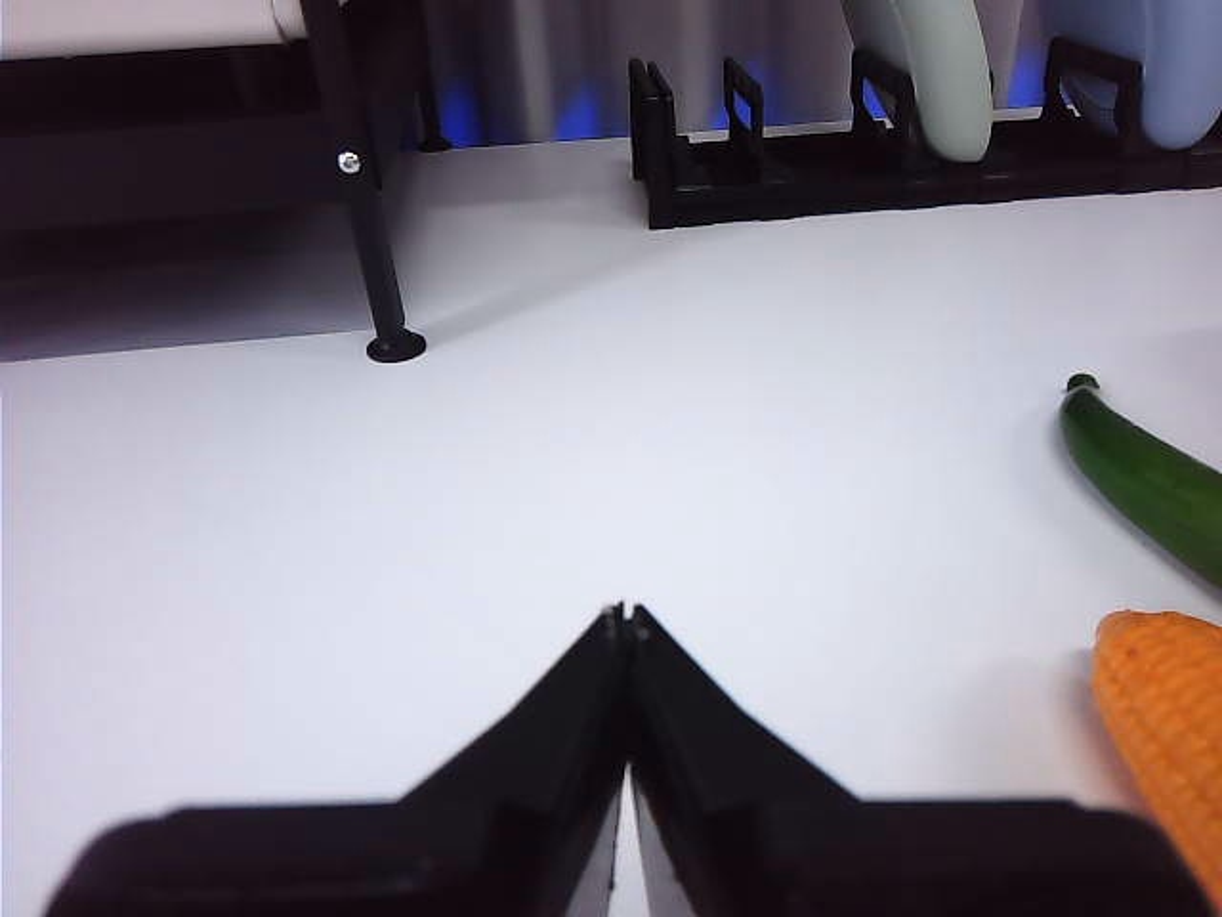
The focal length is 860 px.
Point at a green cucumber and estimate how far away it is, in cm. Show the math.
Position in the image: (1169, 491)
Opposite edges: (1123, 511), (1171, 447)
Size in the image = √((1171 - 1123)² + (511 - 447)²) = 80 px
Physical size ≈ 2.6 cm
Depth = focal length × physical size / size in the image = 860 × 2.6 / 80 = 27.9 cm
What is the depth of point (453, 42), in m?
0.717
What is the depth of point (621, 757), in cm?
11.5
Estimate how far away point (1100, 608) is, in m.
0.272
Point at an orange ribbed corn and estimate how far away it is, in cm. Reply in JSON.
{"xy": [1156, 679], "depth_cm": 20.3}
